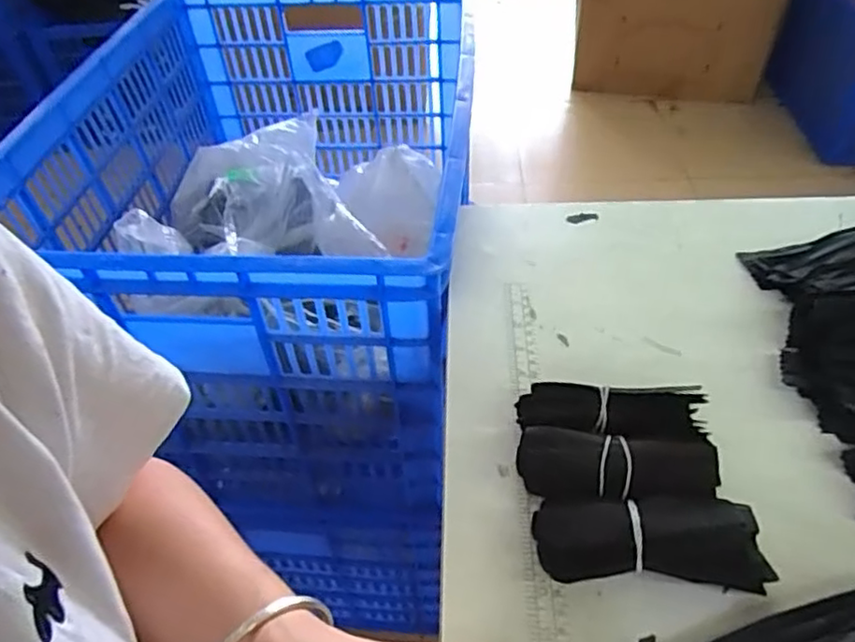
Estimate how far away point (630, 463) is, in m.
0.385
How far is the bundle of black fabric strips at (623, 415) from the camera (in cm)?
42.4
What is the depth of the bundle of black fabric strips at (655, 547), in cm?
36.8
